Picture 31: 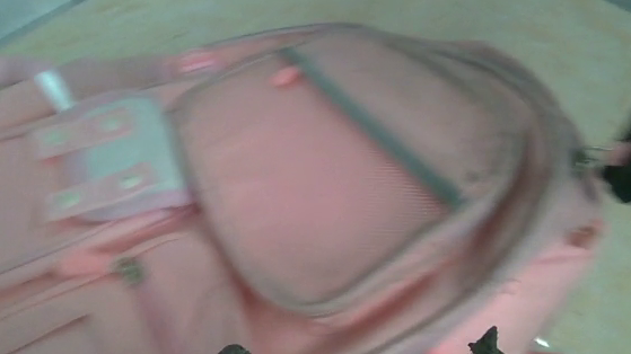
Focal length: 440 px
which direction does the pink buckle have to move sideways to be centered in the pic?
Right
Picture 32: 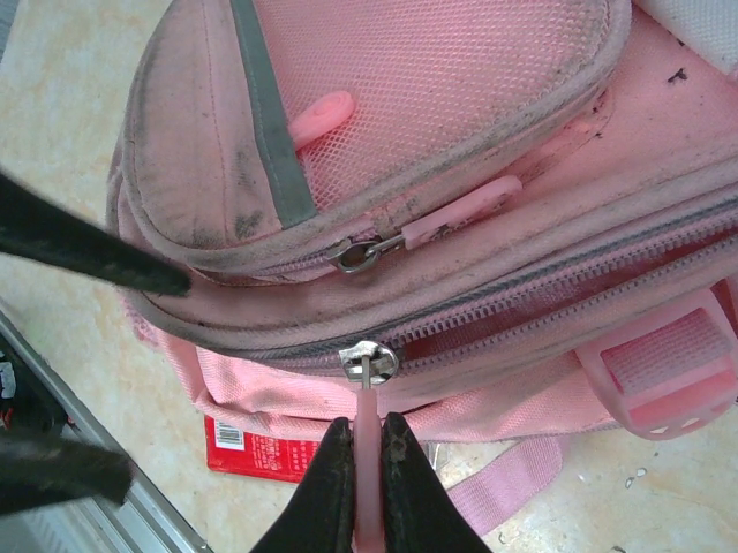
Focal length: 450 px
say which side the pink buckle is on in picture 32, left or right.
Right
